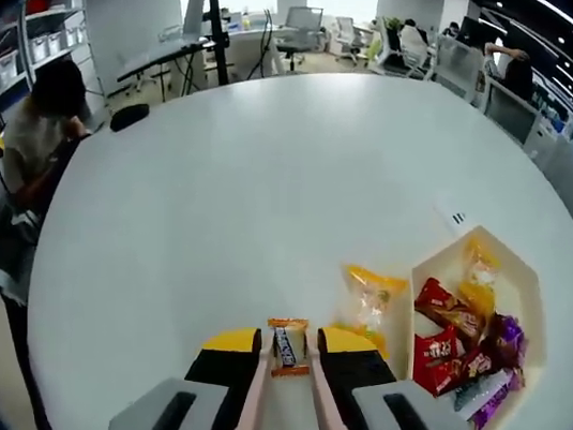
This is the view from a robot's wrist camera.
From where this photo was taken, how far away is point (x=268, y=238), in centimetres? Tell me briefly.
Relative to the camera, point (x=268, y=238) sits at a depth of 20.9 centimetres.
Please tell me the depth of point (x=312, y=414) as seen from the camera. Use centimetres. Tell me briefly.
The z-distance from the camera to point (x=312, y=414) is 11.5 centimetres.
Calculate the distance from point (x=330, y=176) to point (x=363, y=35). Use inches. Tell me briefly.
A straight line from point (x=330, y=176) to point (x=363, y=35) would be 170.5 inches long.
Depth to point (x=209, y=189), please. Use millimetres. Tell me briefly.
Relative to the camera, point (x=209, y=189) sits at a depth of 249 millimetres.
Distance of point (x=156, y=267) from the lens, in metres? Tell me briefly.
From where the picture was taken, point (x=156, y=267) is about 0.188 metres away.
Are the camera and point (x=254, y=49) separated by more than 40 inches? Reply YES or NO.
YES
